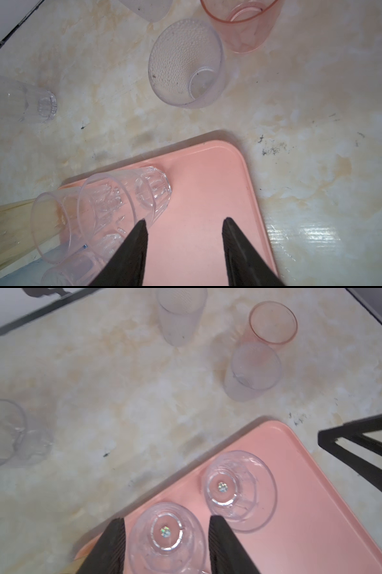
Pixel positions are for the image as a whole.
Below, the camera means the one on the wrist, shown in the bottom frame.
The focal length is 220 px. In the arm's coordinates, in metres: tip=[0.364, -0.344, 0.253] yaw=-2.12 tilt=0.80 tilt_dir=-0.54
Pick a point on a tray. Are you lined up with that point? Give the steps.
Tray: at (322, 541)
Spot straight below the gripper: (163, 500)
Offset right in the picture: about 0.227 m
Offset up in the picture: about -0.053 m
Picture right, in the arm's axes = (cos(yaw), sin(yaw)) = (cos(-2.12), sin(-2.12)) = (-0.522, -0.853)
Picture up, in the arm's axes = (-sin(yaw), cos(yaw)) = (0.853, -0.522)
Move = offset right * picture right + offset up * picture up = 0.227 * (-0.522, -0.853) + (-0.053) * (0.853, -0.522) = (-0.164, -0.166) m
Target = tip + move = (0.364, -0.344) + (-0.164, -0.166) = (0.200, -0.510) m
Length of the move = sqrt((-0.164)^2 + (-0.166)^2) = 0.233 m
Lined up (within 0.02 m)? 0.233 >= 0.02, so no
